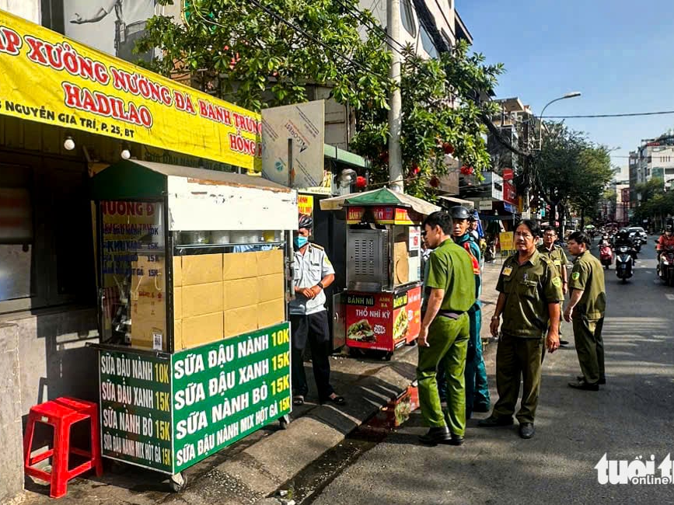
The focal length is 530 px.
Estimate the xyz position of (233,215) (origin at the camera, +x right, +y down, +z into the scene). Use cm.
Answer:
(-78, -28, 401)

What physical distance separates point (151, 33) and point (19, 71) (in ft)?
17.7

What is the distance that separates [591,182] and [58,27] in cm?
3870

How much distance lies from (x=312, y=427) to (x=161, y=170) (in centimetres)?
265

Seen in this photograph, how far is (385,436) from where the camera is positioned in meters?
4.70

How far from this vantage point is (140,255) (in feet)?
12.8

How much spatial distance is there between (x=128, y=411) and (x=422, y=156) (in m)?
6.61

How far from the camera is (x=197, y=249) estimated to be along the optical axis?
13.4ft

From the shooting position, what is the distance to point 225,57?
24.0 feet

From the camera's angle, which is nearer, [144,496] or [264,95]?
[144,496]

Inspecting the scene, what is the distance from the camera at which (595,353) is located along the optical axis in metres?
5.76

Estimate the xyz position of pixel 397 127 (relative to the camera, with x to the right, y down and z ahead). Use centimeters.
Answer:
(101, -208, 878)

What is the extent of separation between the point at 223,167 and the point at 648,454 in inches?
192

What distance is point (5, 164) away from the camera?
3.91 metres

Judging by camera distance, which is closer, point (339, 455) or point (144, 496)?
point (144, 496)

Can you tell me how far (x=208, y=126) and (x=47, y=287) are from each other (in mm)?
1878

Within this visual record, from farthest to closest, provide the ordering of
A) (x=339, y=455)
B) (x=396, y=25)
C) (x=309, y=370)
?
(x=396, y=25) → (x=309, y=370) → (x=339, y=455)

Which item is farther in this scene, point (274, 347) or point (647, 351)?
point (647, 351)

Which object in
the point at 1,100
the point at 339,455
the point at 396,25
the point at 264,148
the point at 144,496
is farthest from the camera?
the point at 396,25

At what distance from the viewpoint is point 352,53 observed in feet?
28.8

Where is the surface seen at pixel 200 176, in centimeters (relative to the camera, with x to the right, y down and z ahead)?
(-99, -55, 386)

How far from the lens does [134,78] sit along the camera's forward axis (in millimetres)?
3879

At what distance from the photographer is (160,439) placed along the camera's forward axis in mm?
3546
